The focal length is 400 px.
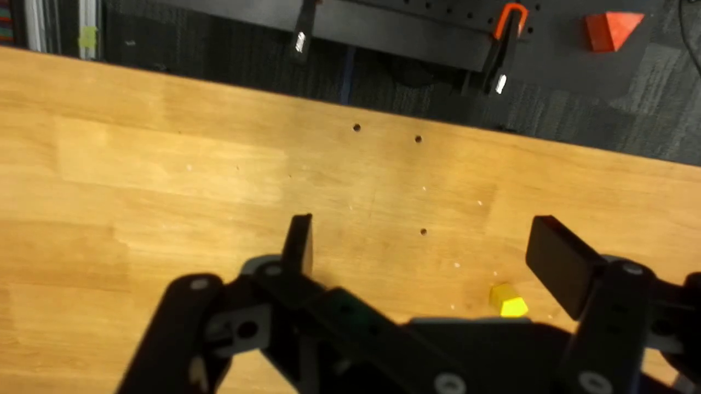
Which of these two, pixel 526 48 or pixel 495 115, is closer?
pixel 526 48

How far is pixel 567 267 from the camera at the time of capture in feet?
0.44

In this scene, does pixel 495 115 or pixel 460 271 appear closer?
pixel 460 271

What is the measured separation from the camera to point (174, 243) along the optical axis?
54.3cm

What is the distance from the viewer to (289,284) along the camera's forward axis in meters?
0.11

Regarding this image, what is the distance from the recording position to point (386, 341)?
8.0 cm

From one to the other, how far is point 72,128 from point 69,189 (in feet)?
0.26

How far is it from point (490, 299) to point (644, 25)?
418 millimetres

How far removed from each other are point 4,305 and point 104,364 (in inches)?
6.15

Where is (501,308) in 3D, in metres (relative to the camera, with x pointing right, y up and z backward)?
(0.220, -0.162, -0.592)

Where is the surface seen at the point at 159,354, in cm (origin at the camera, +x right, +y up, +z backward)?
(-3.9, -3.2, -8.2)

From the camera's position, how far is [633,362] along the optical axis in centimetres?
7.3

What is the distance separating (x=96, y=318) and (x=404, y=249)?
1.476 feet

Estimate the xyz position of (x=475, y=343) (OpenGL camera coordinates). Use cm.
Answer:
(2.7, -3.2, -8.9)

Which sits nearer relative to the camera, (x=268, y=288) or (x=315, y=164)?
(x=268, y=288)

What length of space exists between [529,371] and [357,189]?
1.517 feet

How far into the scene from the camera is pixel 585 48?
50.7 cm

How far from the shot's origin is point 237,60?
120.7 cm

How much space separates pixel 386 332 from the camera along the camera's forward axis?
0.08 m

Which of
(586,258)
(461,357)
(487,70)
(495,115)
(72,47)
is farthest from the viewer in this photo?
(495,115)

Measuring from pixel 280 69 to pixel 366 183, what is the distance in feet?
2.69

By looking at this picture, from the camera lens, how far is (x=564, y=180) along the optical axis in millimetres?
562

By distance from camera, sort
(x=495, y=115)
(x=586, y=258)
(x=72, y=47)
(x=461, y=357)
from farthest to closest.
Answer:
(x=495, y=115)
(x=72, y=47)
(x=586, y=258)
(x=461, y=357)
